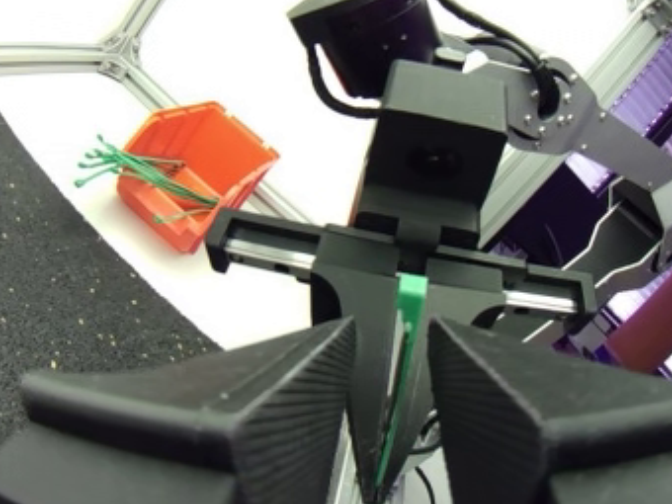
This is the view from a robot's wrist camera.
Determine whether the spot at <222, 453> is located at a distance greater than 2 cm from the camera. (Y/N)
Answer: Y
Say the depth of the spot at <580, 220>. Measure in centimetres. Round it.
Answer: Roughly 177 cm.
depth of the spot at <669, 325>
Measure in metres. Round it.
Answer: That's 1.75 m.
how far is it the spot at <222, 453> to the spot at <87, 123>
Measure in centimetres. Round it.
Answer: It's about 70 cm.
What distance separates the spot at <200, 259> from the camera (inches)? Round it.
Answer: About 23 in.
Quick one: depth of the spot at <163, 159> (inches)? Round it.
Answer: The camera is 24 in from the spot at <163, 159>.
